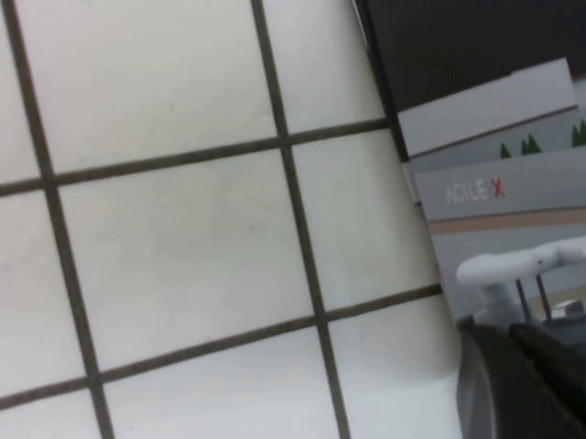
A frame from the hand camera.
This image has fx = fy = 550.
Which lies at the greater depth: the point at [26, 165] or the point at [341, 316]?
a. the point at [341, 316] b. the point at [26, 165]
Answer: a. the point at [341, 316]
The page near [499, 196] is how far from the camera?
a. 3.3 in b. 11.5 in c. 6.2 in d. 1.8 in
Answer: c. 6.2 in
I'd like to know which is nearer the camera: the point at [95, 411] or the point at [450, 337].
a. the point at [95, 411] b. the point at [450, 337]
Answer: a. the point at [95, 411]
The point at [286, 32] — depth?
a. 2.6 in b. 6.2 in c. 4.0 in d. 9.7 in
Answer: b. 6.2 in
Has the point at [385, 358] got more than 10 in of space between it and the camera?
a. Yes b. No
Answer: b. No
